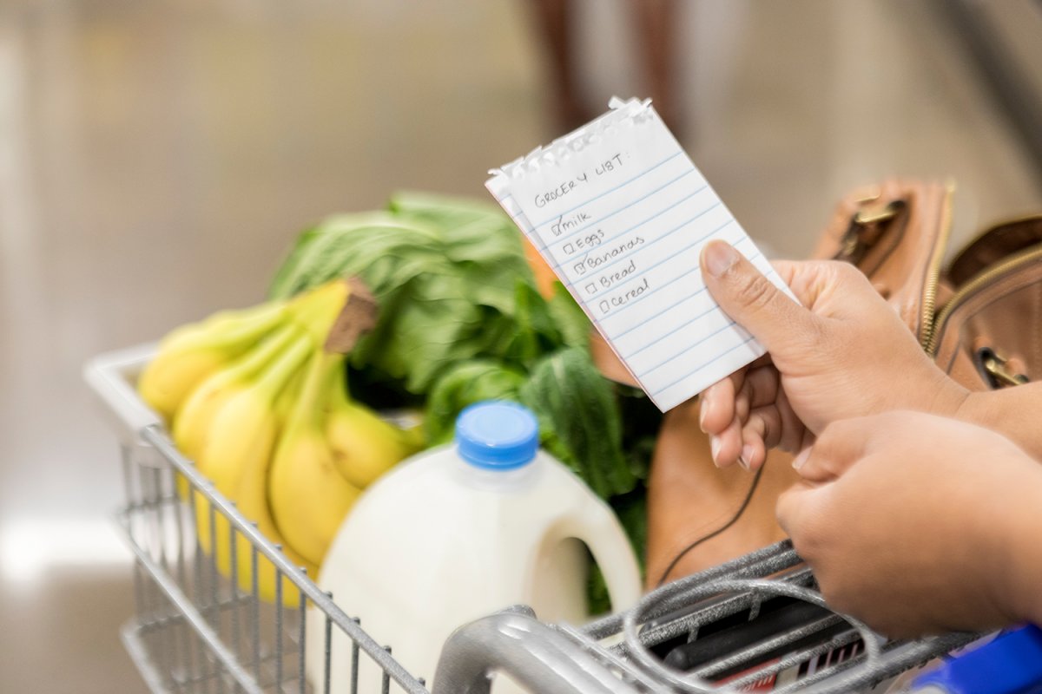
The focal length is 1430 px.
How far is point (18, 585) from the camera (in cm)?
109.7
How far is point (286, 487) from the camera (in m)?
0.784
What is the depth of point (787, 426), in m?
0.719
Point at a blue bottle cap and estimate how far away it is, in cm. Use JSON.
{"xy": [497, 435], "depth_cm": 70.3}
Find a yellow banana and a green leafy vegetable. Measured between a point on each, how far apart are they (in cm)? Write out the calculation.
Yellow banana: pixel (244, 440), depth ≈ 78.5 cm
Green leafy vegetable: pixel (479, 339), depth ≈ 84.8 cm
Difference in the image plane ≈ 13.9 cm
Depth difference = 84.8 - 78.5 = 6.3 cm
Distance = √(difference in the image plane² + depth difference²) = √(13.9² + 6.3²) = 15.3 cm
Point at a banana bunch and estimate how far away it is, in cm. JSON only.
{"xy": [272, 428], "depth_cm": 79.7}
